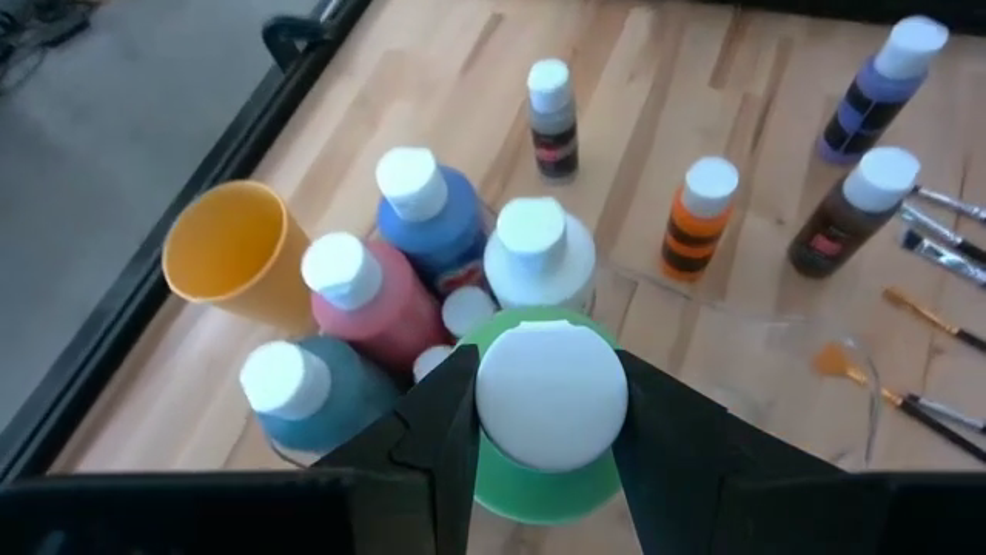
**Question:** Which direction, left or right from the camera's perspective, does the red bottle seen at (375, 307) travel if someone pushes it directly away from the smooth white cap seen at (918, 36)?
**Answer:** Left

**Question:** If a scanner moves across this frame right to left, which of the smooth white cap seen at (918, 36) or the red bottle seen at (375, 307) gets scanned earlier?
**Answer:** The smooth white cap

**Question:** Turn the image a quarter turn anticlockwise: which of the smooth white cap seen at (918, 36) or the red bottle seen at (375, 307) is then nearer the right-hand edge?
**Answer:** The red bottle

